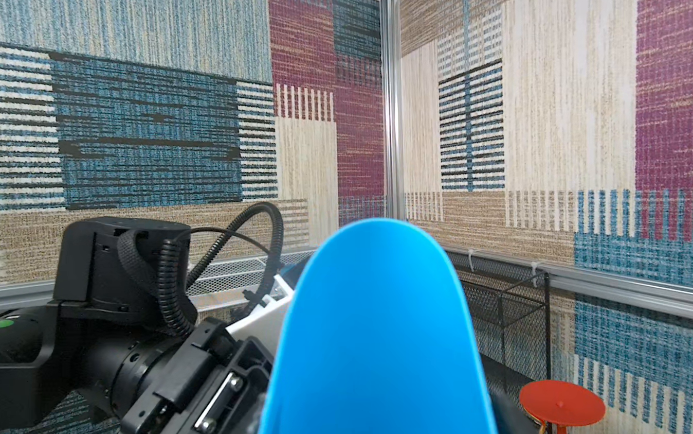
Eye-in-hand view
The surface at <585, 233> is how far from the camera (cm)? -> 49.6 cm
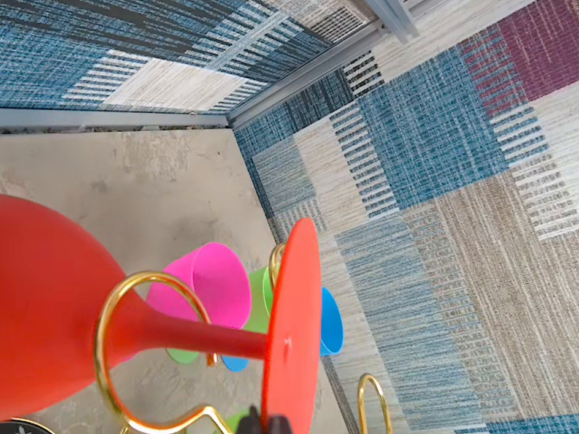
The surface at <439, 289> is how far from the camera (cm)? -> 79.2 cm
